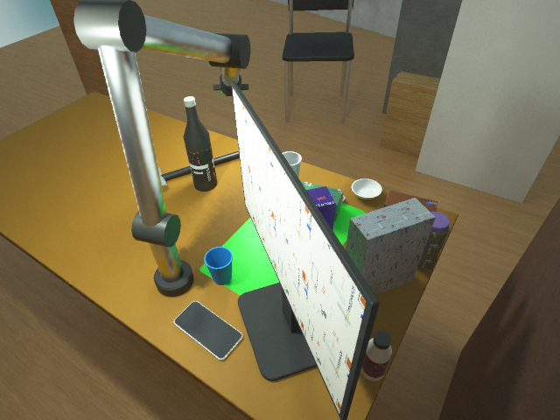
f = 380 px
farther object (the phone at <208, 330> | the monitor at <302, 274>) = The phone.
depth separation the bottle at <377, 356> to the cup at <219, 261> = 0.24 m.
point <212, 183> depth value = 1.20 m.
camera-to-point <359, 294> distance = 0.39 m.
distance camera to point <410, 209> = 0.82 m.
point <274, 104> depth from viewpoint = 2.89 m.
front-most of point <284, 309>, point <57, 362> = Point <284, 309>.
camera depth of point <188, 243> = 1.05 m.
